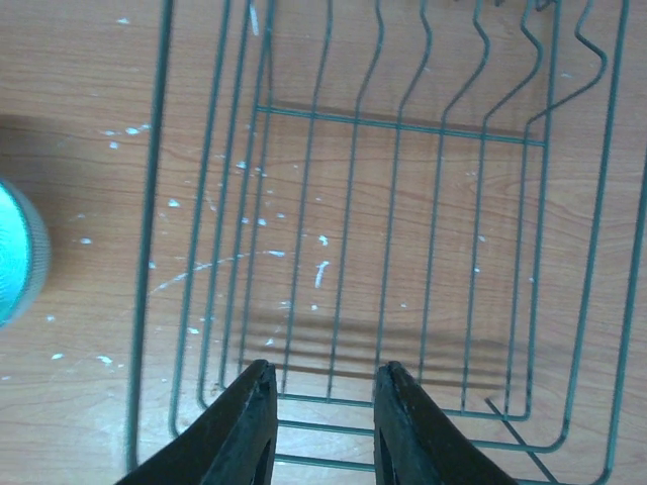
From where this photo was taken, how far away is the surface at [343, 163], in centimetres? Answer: 28.6 centimetres.
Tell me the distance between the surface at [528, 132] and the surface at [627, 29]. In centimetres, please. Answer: 11.0 centimetres.
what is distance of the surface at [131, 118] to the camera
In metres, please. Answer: 0.280 metres.
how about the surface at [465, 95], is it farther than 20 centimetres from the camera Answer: Yep.
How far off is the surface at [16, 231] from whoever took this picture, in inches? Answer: 10.3 inches.
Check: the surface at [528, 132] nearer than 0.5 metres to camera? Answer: Yep.
